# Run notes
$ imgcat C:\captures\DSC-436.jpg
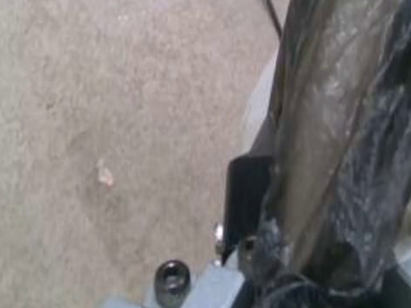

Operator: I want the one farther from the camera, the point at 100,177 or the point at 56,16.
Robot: point at 56,16
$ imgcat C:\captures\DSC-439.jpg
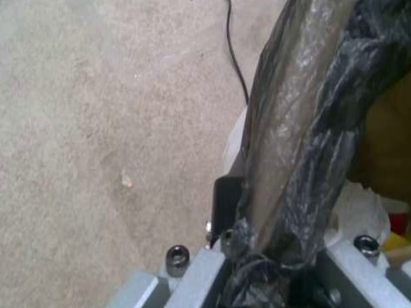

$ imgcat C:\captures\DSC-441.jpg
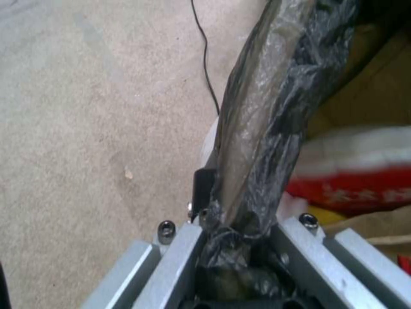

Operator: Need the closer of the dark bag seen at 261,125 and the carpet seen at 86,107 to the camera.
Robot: dark bag
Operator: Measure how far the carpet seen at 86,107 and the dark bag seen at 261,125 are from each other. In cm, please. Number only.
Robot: 50.9
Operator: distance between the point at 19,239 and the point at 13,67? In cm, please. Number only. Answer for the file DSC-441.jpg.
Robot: 40.9
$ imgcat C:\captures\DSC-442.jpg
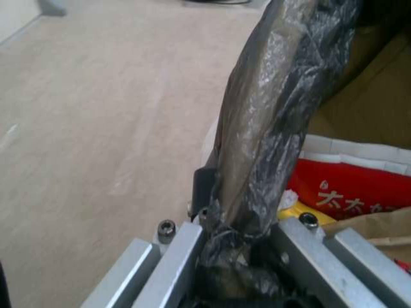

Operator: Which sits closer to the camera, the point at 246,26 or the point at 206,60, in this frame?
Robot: point at 206,60
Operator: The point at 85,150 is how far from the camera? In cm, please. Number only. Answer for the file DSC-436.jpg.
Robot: 44.3
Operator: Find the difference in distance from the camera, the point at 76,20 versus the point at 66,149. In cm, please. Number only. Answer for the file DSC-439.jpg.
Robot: 15.5
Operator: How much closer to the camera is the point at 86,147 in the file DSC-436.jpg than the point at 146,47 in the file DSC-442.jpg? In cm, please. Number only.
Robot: 35.8
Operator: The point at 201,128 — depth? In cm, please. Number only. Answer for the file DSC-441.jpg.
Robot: 46.6
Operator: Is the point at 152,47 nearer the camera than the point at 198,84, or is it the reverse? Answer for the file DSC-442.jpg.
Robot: point at 198,84
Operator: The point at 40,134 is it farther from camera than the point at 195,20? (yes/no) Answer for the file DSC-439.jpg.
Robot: no
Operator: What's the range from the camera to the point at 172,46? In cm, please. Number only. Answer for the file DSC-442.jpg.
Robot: 80.9
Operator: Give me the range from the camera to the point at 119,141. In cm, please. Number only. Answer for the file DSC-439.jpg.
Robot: 45.2
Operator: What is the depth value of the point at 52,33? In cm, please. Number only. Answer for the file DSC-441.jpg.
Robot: 63.0
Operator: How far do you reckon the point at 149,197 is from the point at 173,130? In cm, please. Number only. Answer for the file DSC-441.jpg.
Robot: 12.6
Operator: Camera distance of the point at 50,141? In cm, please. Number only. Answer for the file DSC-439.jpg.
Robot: 46.2
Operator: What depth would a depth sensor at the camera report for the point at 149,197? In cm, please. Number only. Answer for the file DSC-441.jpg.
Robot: 39.0
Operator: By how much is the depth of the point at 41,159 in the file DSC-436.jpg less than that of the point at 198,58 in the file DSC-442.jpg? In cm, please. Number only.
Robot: 32.5
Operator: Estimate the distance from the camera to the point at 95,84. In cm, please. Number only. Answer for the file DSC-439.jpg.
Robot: 51.5
